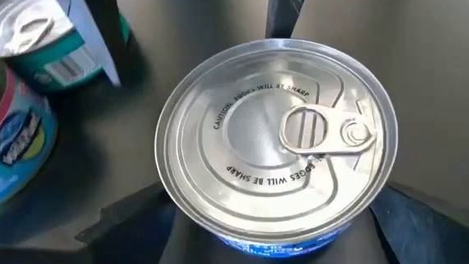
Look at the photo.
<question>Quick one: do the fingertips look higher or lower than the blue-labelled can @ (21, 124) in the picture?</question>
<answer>Lower</answer>
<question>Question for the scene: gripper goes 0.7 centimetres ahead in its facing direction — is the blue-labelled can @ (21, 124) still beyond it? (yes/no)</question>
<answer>Yes</answer>
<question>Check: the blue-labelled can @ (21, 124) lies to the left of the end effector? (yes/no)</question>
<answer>Yes</answer>
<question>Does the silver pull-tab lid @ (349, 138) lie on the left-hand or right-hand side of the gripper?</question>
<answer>Right</answer>
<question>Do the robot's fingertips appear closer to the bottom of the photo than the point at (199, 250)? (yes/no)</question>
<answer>No</answer>
